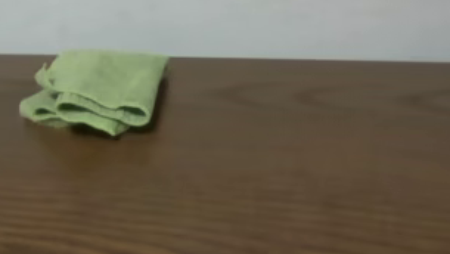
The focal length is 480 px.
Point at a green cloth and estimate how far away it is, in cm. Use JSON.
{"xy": [96, 83], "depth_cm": 48.2}
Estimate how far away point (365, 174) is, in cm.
40.1
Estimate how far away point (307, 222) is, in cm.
35.5
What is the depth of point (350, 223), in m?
0.351
